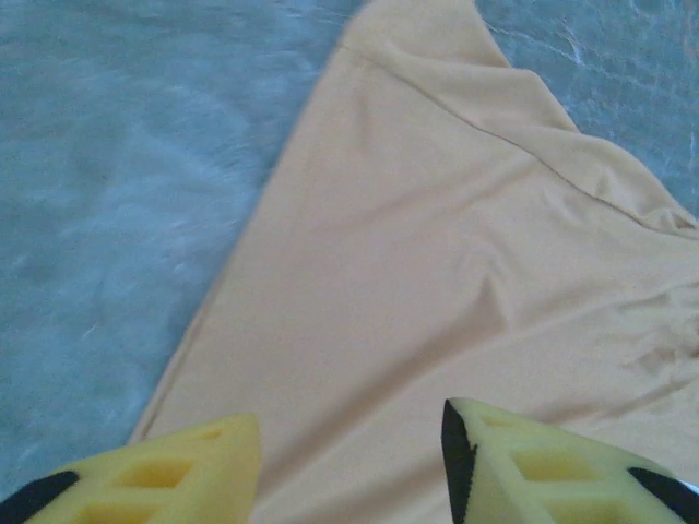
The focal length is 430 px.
1. The point at [344, 381] is how far from the camera? Tell me briefly.
Close to 8.4 inches.
2. What distance is the point at [593, 151] from the camera at? Tell me briefly.
Close to 9.9 inches.
3. Would you say the point at [134, 304] lies more than 3.1 inches from where the camera is? Answer yes or no.
yes
